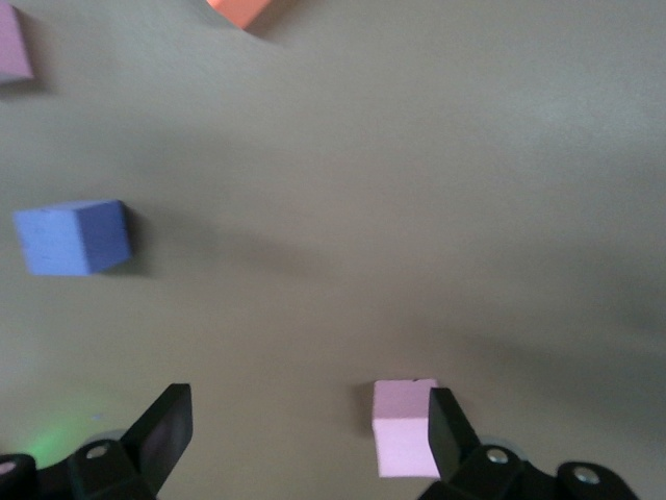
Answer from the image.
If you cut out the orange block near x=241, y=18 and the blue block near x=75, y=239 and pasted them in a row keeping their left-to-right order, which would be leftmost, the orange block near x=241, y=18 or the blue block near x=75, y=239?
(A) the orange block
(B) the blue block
(B)
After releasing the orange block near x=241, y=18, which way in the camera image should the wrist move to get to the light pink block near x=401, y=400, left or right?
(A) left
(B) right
(B)
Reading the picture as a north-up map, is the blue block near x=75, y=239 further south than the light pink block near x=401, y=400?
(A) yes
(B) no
(B)
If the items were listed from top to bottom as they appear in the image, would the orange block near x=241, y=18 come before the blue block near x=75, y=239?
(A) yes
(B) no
(A)
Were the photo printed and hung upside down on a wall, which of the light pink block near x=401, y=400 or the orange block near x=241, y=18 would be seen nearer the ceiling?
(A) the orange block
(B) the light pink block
(B)
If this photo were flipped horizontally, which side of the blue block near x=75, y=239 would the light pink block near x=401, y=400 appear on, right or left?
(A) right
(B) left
(B)
